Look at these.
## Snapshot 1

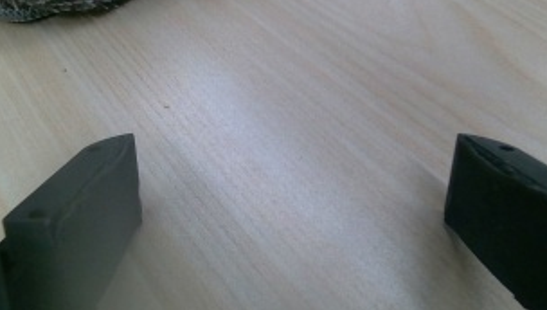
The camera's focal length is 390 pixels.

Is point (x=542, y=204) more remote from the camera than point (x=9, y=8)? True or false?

False

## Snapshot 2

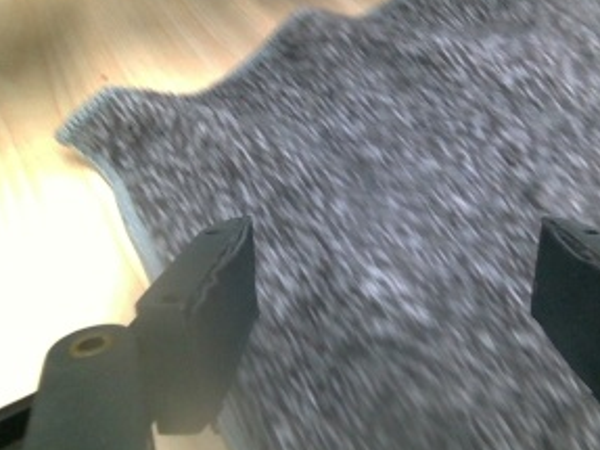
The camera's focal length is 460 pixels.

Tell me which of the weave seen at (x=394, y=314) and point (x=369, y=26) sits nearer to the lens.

The weave seen at (x=394, y=314)

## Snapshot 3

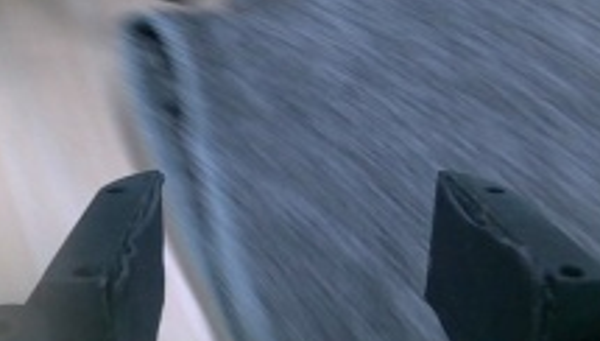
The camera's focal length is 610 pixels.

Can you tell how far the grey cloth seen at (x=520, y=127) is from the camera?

Approximately 7.0 inches

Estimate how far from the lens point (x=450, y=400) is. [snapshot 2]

Approximately 4.3 inches

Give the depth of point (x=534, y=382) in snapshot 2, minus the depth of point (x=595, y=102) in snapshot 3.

-2.9 inches

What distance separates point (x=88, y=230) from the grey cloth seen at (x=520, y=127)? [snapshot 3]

Approximately 5.3 inches

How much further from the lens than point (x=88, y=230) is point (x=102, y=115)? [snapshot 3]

Approximately 3.8 inches

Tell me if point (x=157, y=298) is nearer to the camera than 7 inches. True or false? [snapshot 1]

True

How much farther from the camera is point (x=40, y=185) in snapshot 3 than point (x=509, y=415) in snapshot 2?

2.3 inches

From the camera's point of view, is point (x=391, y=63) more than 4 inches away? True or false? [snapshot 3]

True

